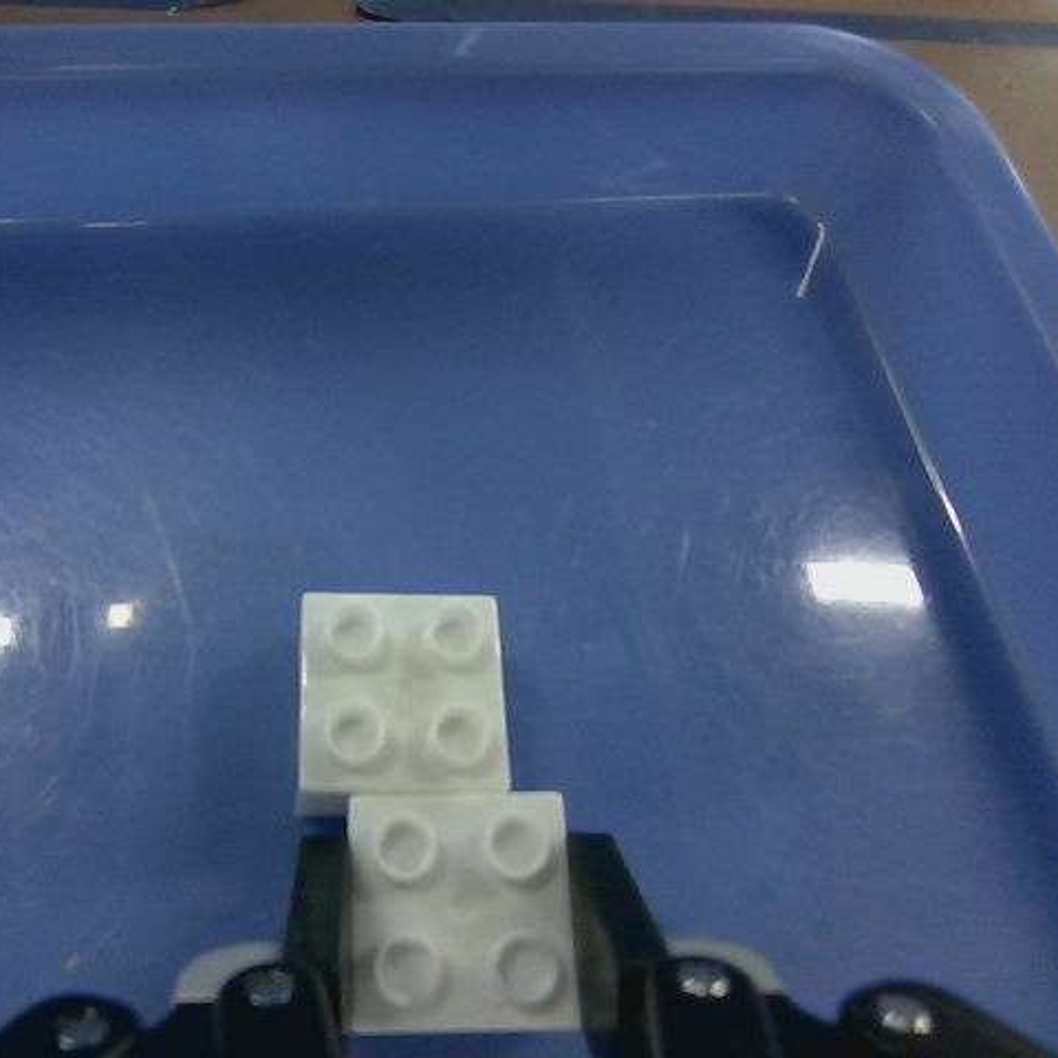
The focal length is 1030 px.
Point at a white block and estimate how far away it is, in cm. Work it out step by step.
Pixel: (457, 913)
Edges: (349, 915), (570, 911)
Apparent span = √((570 − 349)² + (915 − 911)²) = 221 px
True span ≈ 3.1 cm
Depth = focal length × true span / apparent span = 1030 × 3.1 / 221 = 14.4 cm
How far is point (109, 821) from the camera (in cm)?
16.5
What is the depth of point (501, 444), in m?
0.21
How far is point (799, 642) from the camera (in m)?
0.19
